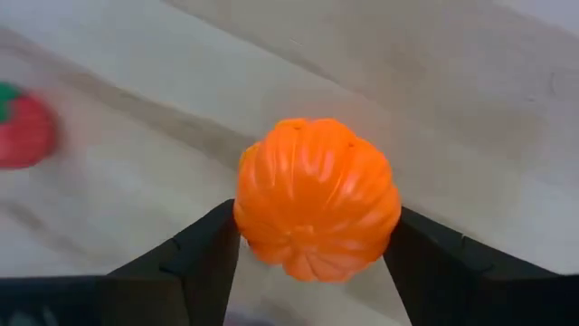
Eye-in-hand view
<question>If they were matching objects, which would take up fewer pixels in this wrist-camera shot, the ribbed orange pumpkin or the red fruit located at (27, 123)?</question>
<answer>the red fruit</answer>
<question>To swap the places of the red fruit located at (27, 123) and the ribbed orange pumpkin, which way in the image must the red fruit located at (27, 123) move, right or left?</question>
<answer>right</answer>
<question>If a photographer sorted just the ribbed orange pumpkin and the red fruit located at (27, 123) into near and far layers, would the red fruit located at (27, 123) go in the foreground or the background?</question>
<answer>the background</answer>
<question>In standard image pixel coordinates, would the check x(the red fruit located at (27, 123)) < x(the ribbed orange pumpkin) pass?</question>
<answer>yes</answer>
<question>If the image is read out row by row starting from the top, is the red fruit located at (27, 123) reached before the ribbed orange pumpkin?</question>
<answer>yes</answer>
